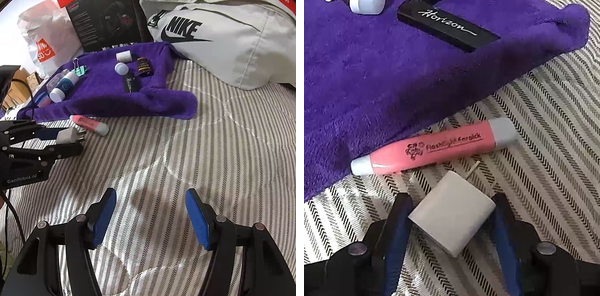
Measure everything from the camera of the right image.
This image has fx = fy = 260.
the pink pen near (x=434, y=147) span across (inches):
0.6
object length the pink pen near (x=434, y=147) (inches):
3.5
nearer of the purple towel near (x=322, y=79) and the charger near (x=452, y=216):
charger
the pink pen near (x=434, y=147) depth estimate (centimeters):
12.9
